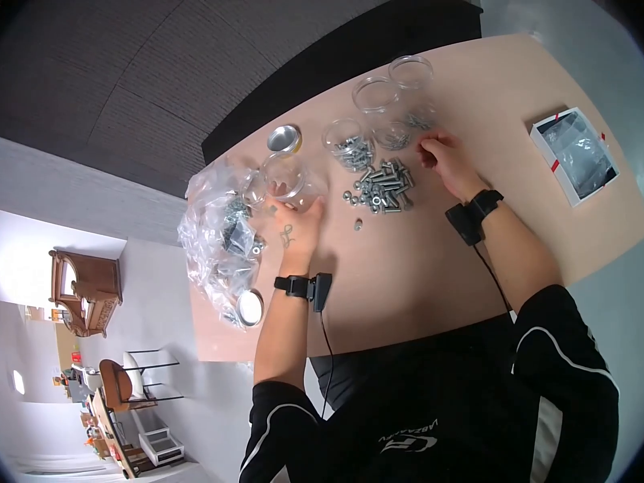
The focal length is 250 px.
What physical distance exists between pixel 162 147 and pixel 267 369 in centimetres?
150.2

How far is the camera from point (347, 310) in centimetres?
46.0

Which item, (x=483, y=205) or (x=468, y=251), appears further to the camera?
(x=468, y=251)

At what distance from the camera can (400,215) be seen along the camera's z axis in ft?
1.488

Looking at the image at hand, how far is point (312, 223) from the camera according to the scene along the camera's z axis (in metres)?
0.445

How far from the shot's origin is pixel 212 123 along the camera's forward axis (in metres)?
1.346

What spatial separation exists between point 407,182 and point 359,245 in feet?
0.513

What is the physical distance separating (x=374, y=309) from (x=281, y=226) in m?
0.226

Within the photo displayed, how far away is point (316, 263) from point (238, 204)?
0.286 metres

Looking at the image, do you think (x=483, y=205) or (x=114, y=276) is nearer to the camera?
(x=483, y=205)

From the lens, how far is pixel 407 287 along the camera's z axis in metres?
0.416

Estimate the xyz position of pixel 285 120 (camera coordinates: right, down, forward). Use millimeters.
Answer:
(-103, -348, 646)

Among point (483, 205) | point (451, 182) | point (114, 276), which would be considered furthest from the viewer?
point (114, 276)

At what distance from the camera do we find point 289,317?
402mm

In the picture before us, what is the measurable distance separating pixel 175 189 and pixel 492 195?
1.772 meters

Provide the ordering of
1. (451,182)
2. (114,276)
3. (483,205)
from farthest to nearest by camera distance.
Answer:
(114,276) > (451,182) > (483,205)

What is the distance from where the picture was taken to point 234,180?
68.8cm

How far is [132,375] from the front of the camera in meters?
1.563

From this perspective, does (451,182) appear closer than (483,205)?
No

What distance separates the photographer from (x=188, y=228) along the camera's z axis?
0.682 meters

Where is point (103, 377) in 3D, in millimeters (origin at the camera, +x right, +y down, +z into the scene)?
(-1867, 1145, 1244)

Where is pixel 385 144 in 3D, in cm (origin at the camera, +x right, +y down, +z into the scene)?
(13.5, -20.7, 48.9)

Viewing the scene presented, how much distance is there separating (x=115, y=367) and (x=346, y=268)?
7.339 ft
